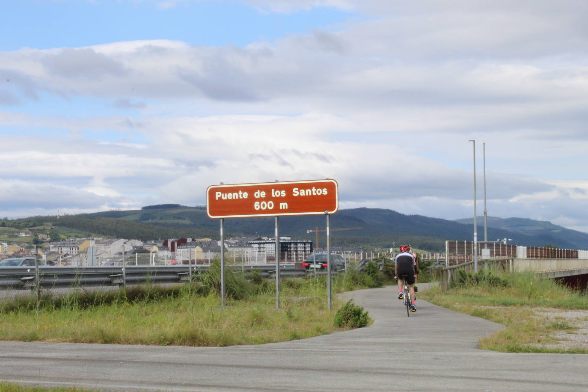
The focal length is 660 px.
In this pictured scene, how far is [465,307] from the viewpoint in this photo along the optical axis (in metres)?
17.2

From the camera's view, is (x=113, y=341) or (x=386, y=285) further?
(x=386, y=285)

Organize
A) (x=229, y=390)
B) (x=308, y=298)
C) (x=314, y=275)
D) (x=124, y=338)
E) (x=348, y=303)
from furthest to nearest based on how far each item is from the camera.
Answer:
(x=314, y=275), (x=308, y=298), (x=348, y=303), (x=124, y=338), (x=229, y=390)

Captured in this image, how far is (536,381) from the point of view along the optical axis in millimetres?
7121

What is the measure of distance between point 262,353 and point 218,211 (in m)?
9.26

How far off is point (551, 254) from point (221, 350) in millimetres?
45606

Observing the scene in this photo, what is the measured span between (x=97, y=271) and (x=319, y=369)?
1394cm

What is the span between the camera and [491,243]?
44.9 meters

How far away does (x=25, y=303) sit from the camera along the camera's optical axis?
1544 centimetres

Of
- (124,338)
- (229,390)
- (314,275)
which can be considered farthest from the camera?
(314,275)

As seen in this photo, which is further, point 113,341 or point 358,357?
point 113,341

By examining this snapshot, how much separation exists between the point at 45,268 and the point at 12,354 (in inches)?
404

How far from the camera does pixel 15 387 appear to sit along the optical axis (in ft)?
23.2

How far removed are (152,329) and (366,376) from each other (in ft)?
16.9

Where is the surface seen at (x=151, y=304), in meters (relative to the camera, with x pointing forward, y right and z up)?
(17.36, -3.76, -2.85)

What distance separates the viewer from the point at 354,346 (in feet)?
33.3

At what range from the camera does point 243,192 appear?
1802 cm

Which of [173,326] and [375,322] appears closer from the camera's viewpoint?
[173,326]

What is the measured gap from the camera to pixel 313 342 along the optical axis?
1084 cm

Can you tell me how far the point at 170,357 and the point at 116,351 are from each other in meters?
1.21

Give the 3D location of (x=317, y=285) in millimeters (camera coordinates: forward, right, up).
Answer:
(22547, 815, -3076)

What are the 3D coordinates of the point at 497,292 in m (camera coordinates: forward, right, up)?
(23.50, 7.26, -3.44)

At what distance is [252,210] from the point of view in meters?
17.9
